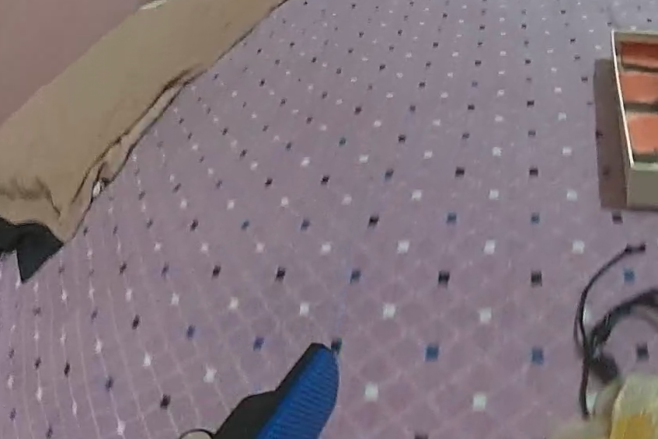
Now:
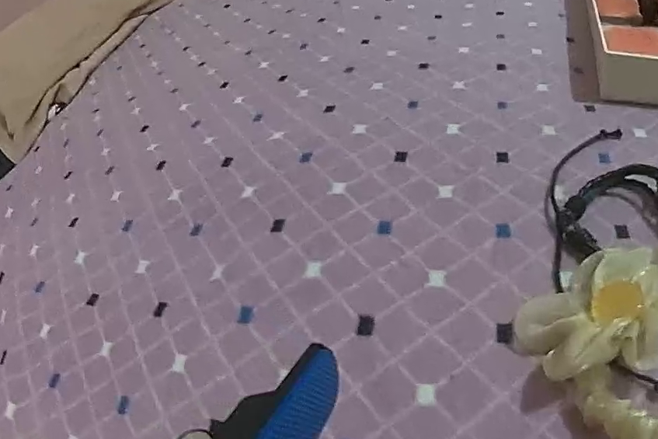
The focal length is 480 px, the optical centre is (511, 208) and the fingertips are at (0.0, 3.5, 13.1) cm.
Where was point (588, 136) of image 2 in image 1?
[614, 252]
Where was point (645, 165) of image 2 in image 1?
out of view
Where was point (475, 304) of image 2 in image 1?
[513, 425]
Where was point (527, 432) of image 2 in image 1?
out of view
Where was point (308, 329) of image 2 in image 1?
out of view
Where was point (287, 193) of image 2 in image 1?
[341, 314]
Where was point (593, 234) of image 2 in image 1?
[616, 358]
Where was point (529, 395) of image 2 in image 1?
out of view
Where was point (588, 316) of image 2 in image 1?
out of view
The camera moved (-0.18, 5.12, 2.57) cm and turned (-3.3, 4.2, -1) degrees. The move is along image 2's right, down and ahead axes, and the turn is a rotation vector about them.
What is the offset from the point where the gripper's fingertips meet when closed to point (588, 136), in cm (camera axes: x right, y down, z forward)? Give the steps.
Same point in image 1: (614, 252)
Lens distortion: small
Without the rotation = (614, 252) rotated by (3.3, -4.2, 1) degrees = (577, 225)
Disparity in y = 225 - 136 = 89 px
Pixels from centre = 225 - 208 = 17 px
Depth = (focal length * move down - pixels from centre * move ahead) / disparity = (480 * 5.12 - 17 * 2.57) / 89 = (2457.6 - 43.69) / 89 = 2413.91 / 89 = 27.1 cm
Right of the camera: about 4.5 cm
Down from the camera: about -4.2 cm
From the fingertips = (right, down, depth) - fingertips = (4.5, -4.2, 27.1) - (0.0, 3.5, 13.1) = (4.5, -7.7, 14.0) cm
Between the fingers? no
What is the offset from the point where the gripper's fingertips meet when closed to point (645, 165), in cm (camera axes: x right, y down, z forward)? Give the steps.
Same point in image 1: out of view, so can't triangulate
Depth: about 25.0 cm
Right of the camera: about 7.2 cm
Down from the camera: about -2.4 cm
From the fingertips = (right, down, depth) - fingertips = (7.2, -2.4, 25.0) - (0.0, 3.5, 13.1) = (7.2, -5.9, 11.9) cm
Between the fingers? no
